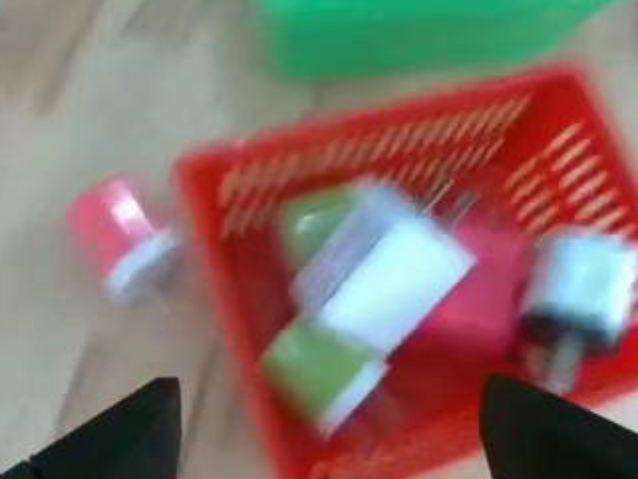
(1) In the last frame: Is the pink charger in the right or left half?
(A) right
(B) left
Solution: (B)
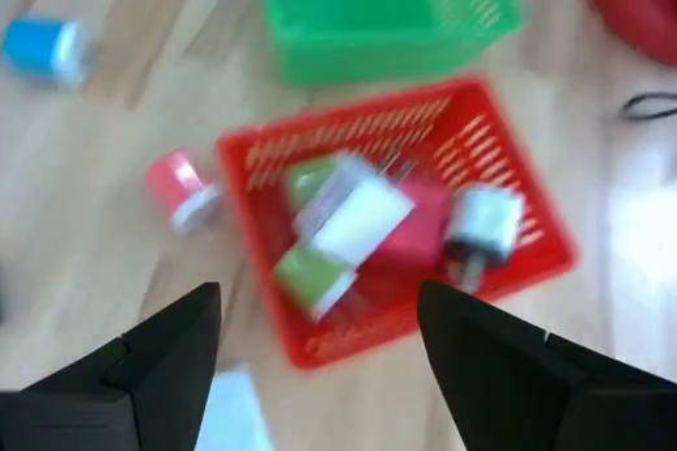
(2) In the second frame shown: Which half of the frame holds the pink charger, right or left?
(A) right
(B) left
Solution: (B)
